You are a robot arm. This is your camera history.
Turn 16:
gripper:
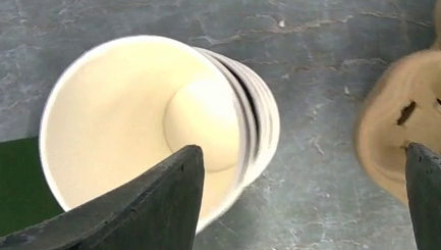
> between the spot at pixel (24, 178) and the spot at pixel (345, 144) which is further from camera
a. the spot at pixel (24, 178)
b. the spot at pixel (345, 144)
b.
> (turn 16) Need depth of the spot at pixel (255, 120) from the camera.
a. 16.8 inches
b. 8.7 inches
b.
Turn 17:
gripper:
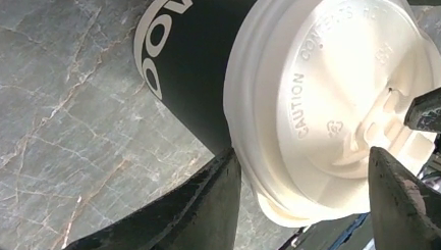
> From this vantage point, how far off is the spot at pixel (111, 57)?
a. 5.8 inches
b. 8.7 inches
b.
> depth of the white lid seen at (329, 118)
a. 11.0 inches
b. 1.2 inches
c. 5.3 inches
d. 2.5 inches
c.
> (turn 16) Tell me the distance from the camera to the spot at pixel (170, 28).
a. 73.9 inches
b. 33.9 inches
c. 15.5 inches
c.
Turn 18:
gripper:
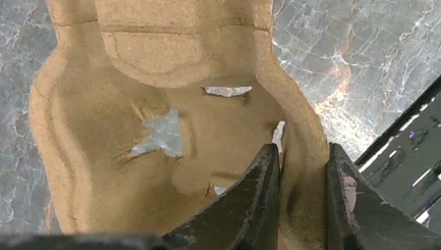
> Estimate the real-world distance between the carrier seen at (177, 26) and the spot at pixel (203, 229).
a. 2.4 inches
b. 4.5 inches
a.
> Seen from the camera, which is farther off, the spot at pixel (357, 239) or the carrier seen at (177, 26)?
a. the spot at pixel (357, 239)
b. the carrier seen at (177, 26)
b.
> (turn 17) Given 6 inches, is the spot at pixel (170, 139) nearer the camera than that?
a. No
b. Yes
a.
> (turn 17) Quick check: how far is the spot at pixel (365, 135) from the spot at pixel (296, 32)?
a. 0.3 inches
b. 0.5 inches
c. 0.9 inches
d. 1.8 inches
d.
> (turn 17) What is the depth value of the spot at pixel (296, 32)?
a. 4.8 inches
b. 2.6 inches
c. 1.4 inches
a.
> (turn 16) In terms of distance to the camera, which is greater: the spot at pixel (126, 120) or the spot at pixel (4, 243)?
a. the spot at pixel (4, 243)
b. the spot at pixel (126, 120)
b.
